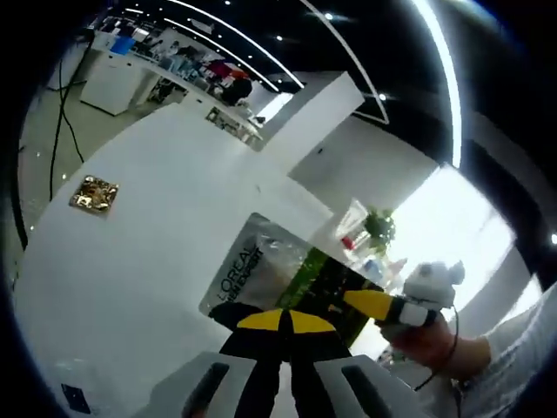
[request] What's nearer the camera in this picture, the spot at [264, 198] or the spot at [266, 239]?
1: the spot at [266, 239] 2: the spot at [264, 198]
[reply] 1
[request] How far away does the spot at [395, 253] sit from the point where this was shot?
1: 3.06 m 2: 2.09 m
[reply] 2
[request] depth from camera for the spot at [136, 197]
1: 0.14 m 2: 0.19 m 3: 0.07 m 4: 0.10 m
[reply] 2
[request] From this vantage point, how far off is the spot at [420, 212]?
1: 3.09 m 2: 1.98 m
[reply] 2
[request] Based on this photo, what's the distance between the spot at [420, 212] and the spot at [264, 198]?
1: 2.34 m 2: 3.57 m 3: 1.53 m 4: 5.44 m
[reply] 1
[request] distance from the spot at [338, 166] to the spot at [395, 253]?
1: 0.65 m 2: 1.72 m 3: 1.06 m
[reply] 2
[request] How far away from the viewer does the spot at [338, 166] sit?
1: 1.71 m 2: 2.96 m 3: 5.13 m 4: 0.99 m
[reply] 2
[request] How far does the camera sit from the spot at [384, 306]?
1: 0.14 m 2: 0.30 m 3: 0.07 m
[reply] 1
